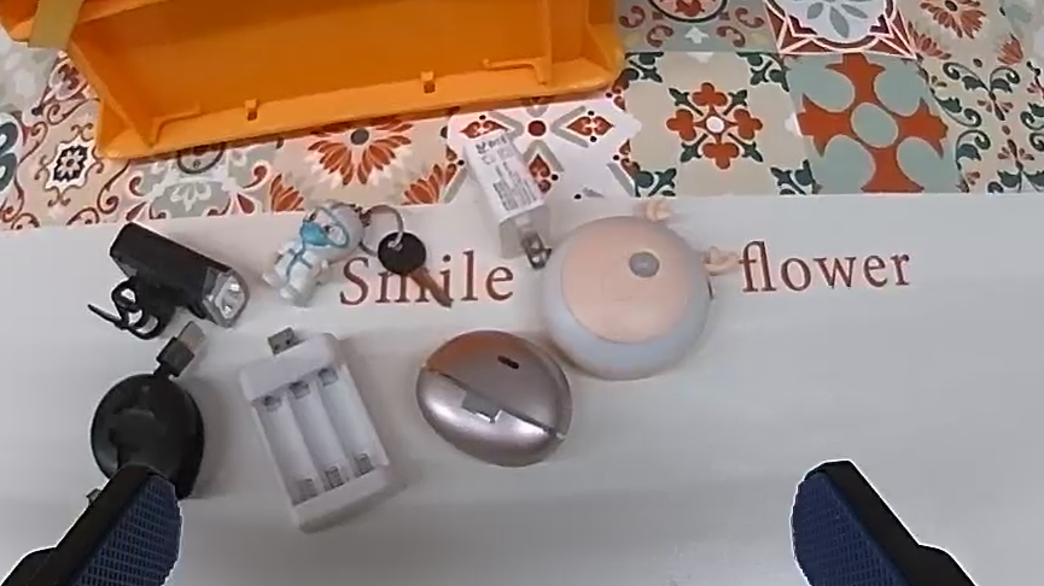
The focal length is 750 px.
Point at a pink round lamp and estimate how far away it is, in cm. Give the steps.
Location: (629, 297)
Edge pixels: (542, 297), (711, 297)
Apparent size = 711 − 542 = 169 px
Real size ≈ 7.0 cm
Depth = focal length × real size / apparent size = 750 × 7.0 / 169 = 31.1 cm
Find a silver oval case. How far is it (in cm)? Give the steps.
Location: (494, 399)
Edge pixels: (433, 351), (560, 442)
Apparent size = √((560 − 433)² + (442 − 351)²) = 156 px
Real size ≈ 6.3 cm
Depth = focal length × real size / apparent size = 750 × 6.3 / 156 = 30.3 cm
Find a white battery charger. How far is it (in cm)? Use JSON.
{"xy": [321, 432], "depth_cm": 30.7}
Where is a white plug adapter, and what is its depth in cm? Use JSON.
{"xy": [512, 182], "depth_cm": 32.0}
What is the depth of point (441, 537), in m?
0.29
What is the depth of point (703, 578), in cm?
27.2
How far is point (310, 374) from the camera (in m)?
0.31
